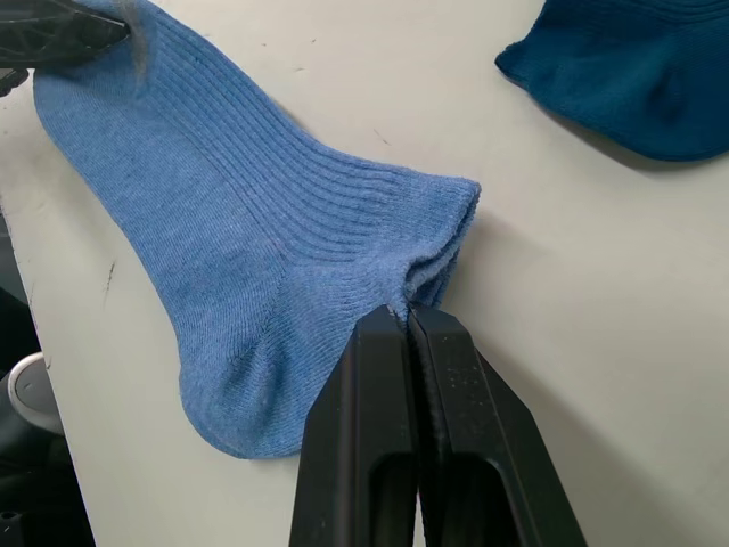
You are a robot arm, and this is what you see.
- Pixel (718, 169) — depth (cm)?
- approx. 12.4 centimeters
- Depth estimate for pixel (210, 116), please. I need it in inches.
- approx. 7.0 inches
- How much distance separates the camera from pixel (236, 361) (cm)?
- approx. 12.7 centimeters
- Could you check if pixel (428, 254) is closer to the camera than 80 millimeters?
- no
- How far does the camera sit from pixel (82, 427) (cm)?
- approx. 17.1 centimeters
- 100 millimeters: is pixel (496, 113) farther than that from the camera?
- yes
